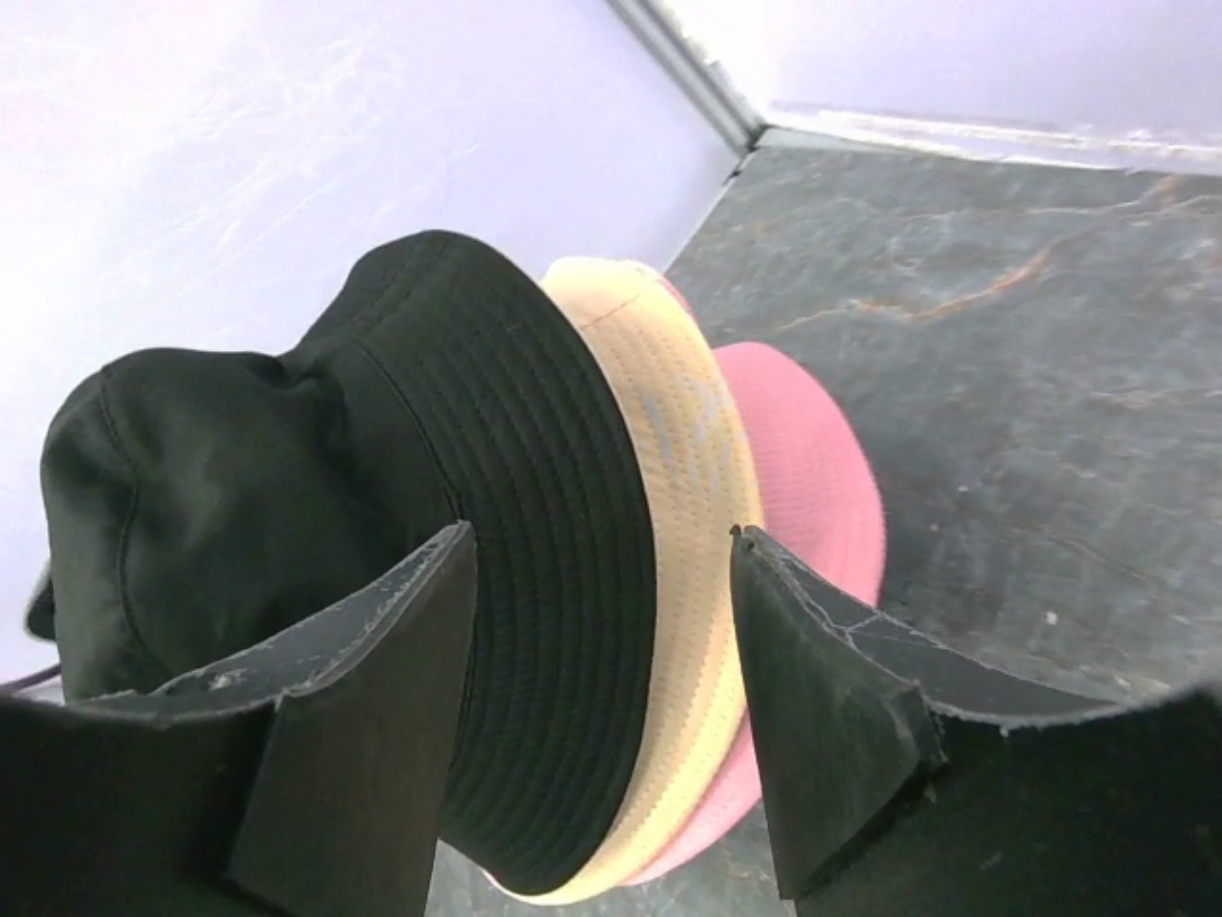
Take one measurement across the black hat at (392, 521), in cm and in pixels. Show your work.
Physical span ≈ 18.4 cm
Edge pixels: (78, 386), (653, 634)
Apparent span = sqrt((653 - 78)^2 + (634 - 386)^2) = 626 px
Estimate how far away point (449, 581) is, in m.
0.121
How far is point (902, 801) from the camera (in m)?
0.064
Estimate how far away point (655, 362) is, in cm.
27.0
